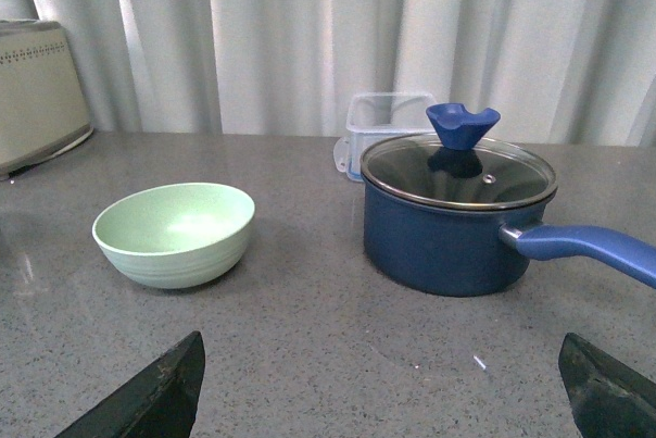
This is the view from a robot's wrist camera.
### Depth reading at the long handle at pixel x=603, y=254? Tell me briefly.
It's roughly 26.5 centimetres from the lens.

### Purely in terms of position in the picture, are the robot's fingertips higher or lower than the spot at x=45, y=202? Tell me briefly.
The robot's fingertips are lower in the picture.

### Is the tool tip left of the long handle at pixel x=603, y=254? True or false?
true

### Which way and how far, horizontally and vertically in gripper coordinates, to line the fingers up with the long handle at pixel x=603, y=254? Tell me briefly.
It's 15.5 centimetres to the right and 6.8 centimetres down.

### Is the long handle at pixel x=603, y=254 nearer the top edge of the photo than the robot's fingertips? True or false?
True.

